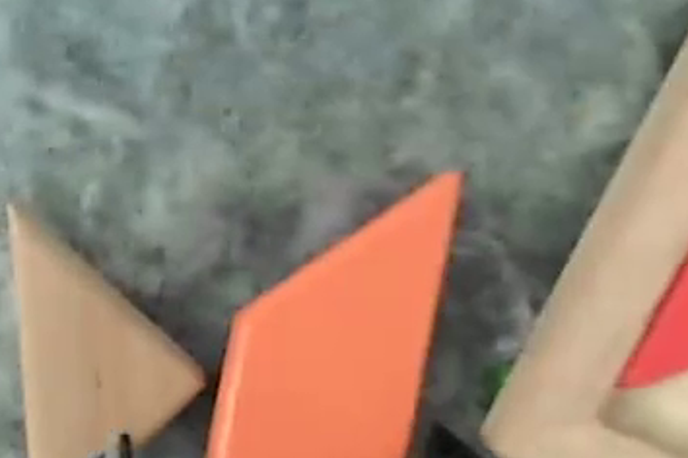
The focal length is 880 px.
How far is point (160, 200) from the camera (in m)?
0.124
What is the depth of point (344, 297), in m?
0.111
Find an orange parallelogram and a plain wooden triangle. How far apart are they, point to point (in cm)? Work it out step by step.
Orange parallelogram: pixel (315, 418), depth: about 11.4 cm
Plain wooden triangle: pixel (82, 359), depth: about 12.0 cm
Offset across the image: about 3.2 cm
Depth offset = 12.0 - 11.4 = 0.6 cm
Total distance = sqrt(offset across the image^2 + depth offset^2) = sqrt(3.2^2 + 0.6^2) = 3.3 cm
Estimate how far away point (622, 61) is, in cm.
12.2
